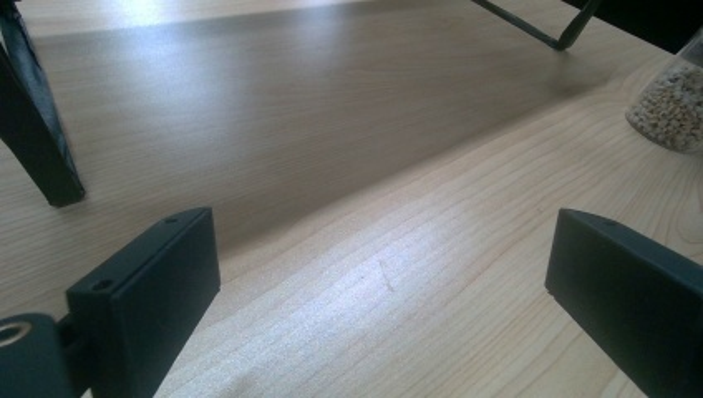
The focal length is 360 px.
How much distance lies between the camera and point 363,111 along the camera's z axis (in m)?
0.24

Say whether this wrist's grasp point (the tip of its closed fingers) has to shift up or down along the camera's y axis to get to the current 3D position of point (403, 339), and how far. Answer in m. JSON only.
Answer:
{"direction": "down", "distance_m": 0.049}

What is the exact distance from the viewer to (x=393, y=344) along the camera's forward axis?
14.5cm

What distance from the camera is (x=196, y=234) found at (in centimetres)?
8.6

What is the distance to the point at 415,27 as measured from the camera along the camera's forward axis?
347 millimetres

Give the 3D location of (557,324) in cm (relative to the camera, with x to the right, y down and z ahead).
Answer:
(9.4, 5.7, 16.3)

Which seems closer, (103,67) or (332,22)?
(103,67)

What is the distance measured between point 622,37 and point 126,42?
526mm

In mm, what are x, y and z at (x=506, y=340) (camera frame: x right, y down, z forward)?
(66, 60, 154)

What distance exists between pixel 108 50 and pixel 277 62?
0.11 metres

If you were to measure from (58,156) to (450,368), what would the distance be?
17.6 centimetres

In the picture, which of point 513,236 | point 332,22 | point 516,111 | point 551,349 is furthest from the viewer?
point 332,22

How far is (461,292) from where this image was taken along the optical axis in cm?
16.6

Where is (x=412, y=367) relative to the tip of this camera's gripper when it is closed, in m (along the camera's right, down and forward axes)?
(0.014, 0.058, 0.027)

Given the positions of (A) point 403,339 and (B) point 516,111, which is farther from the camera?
(B) point 516,111

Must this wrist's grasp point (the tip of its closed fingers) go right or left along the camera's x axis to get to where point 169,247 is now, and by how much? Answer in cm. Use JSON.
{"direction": "left", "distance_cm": 4.7}

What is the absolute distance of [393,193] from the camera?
20.0cm

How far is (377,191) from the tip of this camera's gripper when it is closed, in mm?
86

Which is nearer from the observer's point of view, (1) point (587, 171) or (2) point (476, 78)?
(1) point (587, 171)

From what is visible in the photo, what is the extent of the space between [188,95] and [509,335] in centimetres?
22.1

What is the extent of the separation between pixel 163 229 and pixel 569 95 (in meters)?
0.34

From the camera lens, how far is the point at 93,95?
0.682 ft

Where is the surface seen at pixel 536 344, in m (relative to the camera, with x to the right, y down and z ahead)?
(0.080, 0.063, 0.156)

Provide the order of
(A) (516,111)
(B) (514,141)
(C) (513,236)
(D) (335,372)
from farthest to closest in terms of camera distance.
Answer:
(A) (516,111)
(B) (514,141)
(C) (513,236)
(D) (335,372)

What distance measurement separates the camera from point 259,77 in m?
0.25

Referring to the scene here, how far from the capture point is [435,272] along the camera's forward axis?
0.560ft

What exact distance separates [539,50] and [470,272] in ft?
0.99
